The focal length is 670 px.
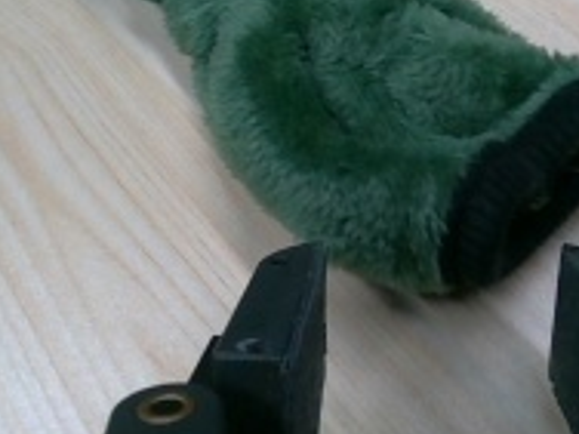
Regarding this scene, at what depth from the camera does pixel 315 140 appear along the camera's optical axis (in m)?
0.12

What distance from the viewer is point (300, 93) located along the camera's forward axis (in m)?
0.13

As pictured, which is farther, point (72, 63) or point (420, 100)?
point (72, 63)

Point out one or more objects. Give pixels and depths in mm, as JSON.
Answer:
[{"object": "green plush garment", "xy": [371, 75], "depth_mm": 134}]

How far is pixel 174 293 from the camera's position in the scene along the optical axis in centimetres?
13.8

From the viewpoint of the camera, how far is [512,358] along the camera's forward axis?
0.11 metres

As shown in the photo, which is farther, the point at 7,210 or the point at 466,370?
the point at 7,210

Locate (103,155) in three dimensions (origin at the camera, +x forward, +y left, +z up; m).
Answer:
(0.161, 0.042, 0.014)

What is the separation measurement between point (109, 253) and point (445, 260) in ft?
0.24

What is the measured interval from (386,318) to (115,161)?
7.5 centimetres

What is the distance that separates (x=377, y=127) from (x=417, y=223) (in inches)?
0.99

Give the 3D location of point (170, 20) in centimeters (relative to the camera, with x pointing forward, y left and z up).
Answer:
(16.3, 2.7, 4.6)

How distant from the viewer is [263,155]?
115mm

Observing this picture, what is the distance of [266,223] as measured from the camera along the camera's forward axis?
0.14m

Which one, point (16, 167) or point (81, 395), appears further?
point (16, 167)

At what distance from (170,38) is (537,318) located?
11.4cm

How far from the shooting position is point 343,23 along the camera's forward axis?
0.14 m

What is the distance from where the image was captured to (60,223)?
15.4cm
